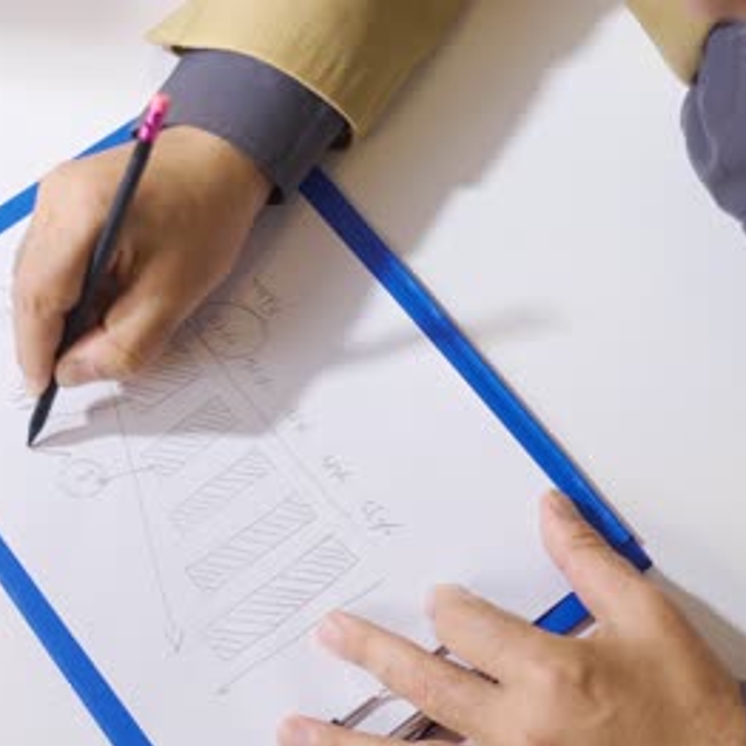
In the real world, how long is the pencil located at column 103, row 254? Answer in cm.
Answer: 17.0cm
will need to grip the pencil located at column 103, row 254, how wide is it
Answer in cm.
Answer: 0.8cm
